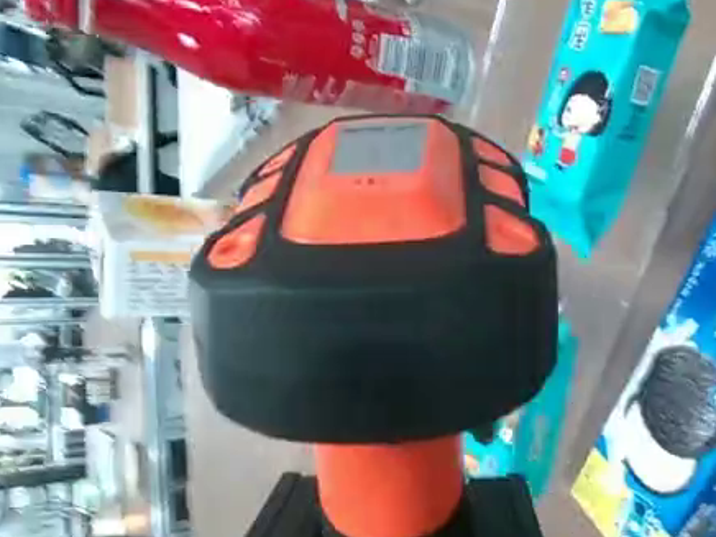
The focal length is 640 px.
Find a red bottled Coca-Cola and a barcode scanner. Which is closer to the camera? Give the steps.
Red bottled Coca-Cola: pixel (255, 33), depth ≈ 26.2 cm
Barcode scanner: pixel (376, 284), depth ≈ 8.0 cm
Depths: 8.0 < 26.2
Closer to the camera: barcode scanner
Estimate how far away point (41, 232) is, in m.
4.851
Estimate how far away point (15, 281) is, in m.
4.500
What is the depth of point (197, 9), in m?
0.252
